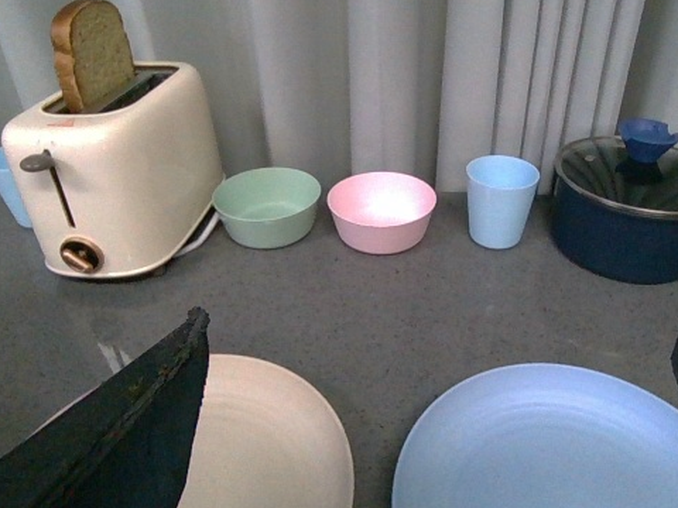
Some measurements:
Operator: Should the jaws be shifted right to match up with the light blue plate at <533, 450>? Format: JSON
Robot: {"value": true}
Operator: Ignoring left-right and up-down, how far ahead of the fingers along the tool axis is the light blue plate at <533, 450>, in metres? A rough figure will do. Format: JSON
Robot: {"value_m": 0.18}
